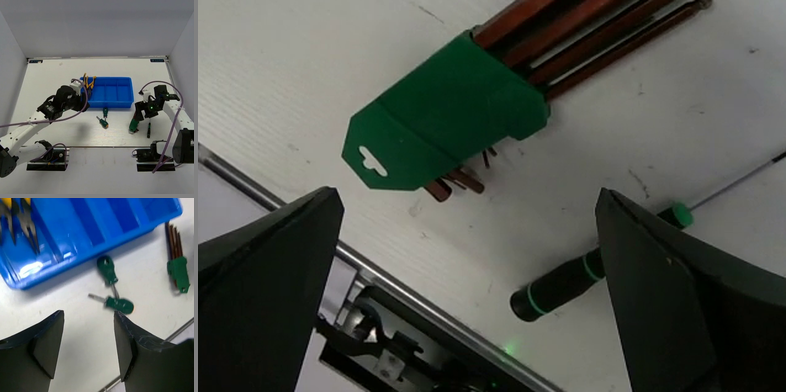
gripper approach offset of the thin black screwdriver near (x=586, y=276) (millimetres)	10
the thin black screwdriver near (x=586, y=276) left-right relation to gripper	right
